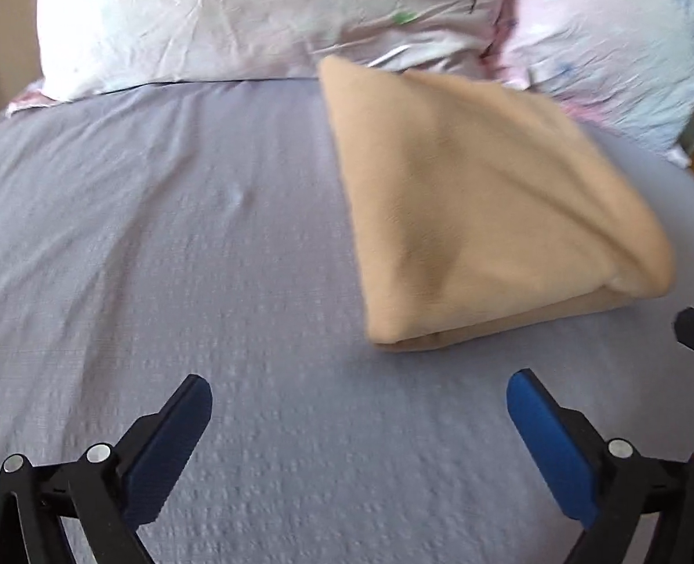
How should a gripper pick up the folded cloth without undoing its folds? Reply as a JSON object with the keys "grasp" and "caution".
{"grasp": "pinch all the layers together along a folded edge and lift slowly", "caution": "avoid catching only the top layer or the sheet underneath"}
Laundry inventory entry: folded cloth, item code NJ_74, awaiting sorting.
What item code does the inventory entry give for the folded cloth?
The item code given is NJ_74.
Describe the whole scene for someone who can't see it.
A folded tan cloth lies on a greyish-purple sheet, with pale, patterned pillows or cushions behind it. Two black gripper fingers with blue pads reach in from the bottom of the view.
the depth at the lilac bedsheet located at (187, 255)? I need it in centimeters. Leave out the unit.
16.7
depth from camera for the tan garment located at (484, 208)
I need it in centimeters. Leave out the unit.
16.7
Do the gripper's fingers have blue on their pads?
Yes, the pads on the gripper's fingers are blue.
